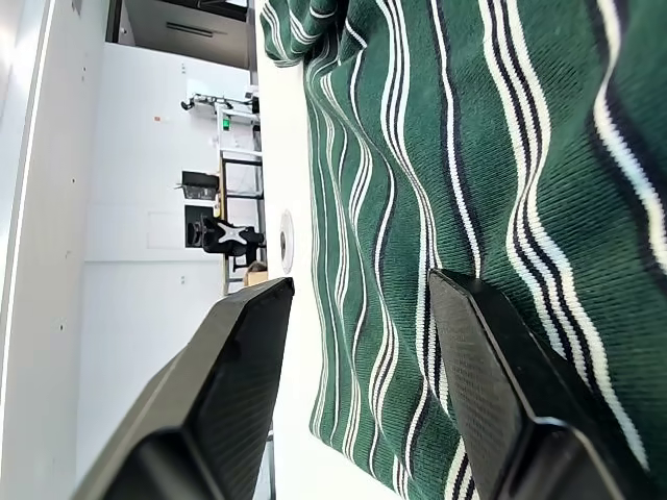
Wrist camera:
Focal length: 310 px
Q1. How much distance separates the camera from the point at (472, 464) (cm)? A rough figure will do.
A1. 7cm.

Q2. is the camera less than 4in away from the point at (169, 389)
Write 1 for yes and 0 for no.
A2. 1

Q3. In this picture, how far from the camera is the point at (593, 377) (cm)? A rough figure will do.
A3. 7cm.

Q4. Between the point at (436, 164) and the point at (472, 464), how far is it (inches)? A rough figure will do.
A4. 3in.

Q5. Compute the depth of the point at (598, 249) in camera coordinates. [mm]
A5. 66mm.

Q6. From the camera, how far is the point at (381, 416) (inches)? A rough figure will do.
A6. 5in.

